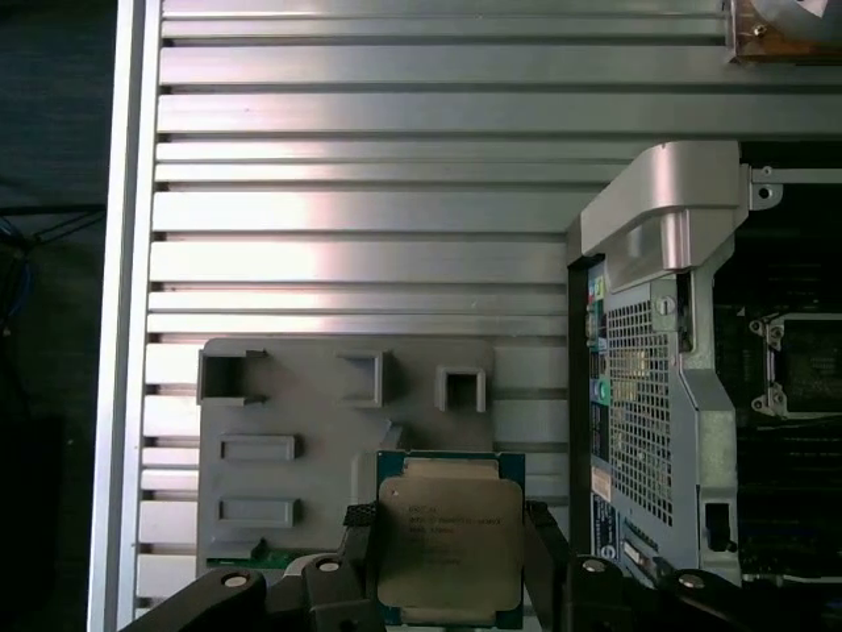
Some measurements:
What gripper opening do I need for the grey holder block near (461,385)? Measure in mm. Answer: ~33mm
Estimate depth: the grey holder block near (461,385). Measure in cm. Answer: ~37.6cm
